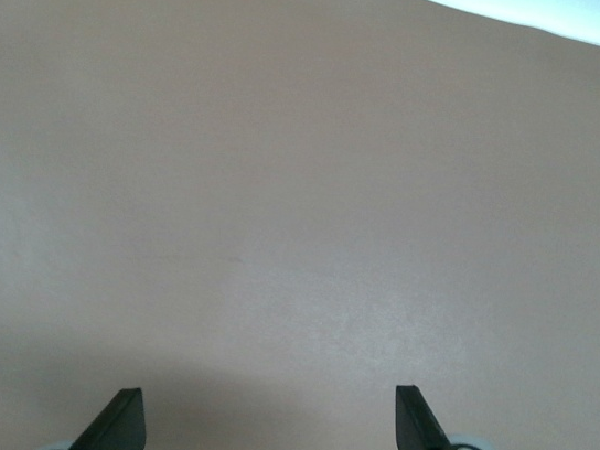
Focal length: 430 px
<question>Quick one: depth of the surface at [60, 44]?</question>
<answer>394 millimetres</answer>
<question>Need to know the nearer one: the surface at [524, 105] or the surface at [367, 436].</question>
<answer>the surface at [367, 436]</answer>
<question>Find the depth of the surface at [68, 147].</question>
<answer>366 millimetres</answer>
<question>Distance of the surface at [565, 129] from the lens?</question>
<answer>395 millimetres</answer>
